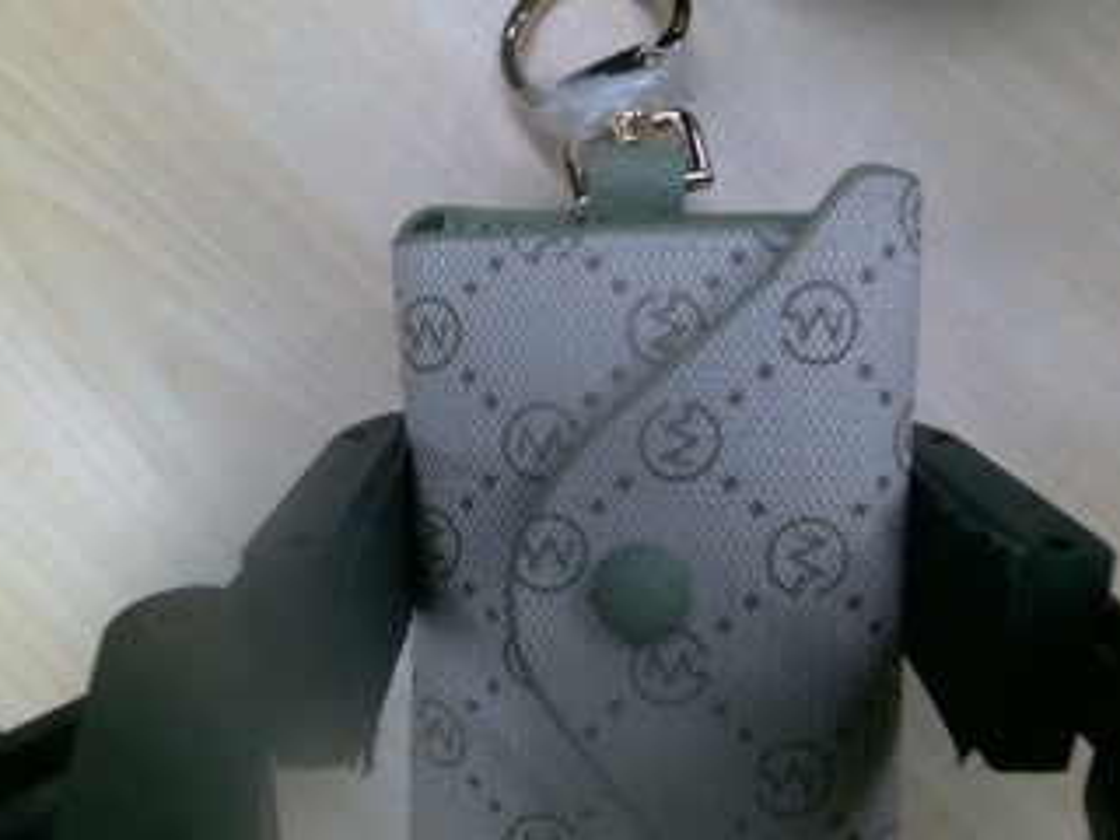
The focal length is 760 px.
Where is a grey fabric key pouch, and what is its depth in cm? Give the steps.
Position in the image: (659, 365)
Opposite edges: (418, 504), (901, 504)
Span in the image = 901 - 418 = 483 px
True span ~ 5.2 cm
Depth = focal length * true span / span in the image = 760 * 5.2 / 483 = 8.2 cm
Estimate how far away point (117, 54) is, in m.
0.120
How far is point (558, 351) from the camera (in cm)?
7.9
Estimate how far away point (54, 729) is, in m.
0.061
